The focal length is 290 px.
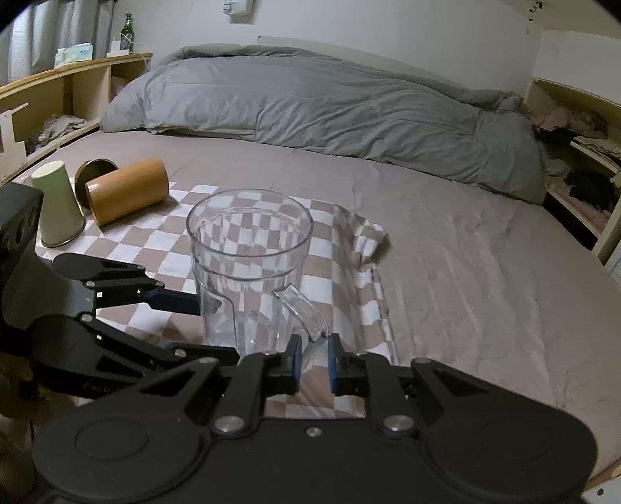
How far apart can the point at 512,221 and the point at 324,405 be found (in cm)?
86.8

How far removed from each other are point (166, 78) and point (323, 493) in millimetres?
1205

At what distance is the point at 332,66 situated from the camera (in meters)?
0.963

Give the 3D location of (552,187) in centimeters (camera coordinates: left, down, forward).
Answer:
(-106.9, -37.7, 95.3)

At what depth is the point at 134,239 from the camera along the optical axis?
1.019ft

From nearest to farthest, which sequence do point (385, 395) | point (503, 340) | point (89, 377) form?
1. point (385, 395)
2. point (89, 377)
3. point (503, 340)

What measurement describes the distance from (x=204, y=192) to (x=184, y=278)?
0.651 feet

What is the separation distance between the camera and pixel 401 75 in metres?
0.998

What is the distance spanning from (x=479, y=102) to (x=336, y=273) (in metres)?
1.286

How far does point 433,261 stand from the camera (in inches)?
20.53

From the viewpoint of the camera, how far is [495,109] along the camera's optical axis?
1.046 meters

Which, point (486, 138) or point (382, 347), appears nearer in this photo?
point (382, 347)

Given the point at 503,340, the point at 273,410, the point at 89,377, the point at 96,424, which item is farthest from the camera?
the point at 503,340

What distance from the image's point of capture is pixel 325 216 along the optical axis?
41.9 cm

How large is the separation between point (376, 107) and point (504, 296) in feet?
2.640

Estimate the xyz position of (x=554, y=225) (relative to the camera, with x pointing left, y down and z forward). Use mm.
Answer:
(-910, -170, 831)

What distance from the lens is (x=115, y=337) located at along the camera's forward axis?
0.398ft

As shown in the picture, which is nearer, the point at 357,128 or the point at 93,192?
the point at 93,192

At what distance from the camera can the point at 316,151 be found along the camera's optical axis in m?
0.912

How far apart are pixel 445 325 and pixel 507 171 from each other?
2.875ft

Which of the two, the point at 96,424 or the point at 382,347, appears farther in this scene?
the point at 382,347

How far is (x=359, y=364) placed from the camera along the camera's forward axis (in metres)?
0.095

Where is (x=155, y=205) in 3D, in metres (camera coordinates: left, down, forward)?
(0.241, -0.095, 0.373)
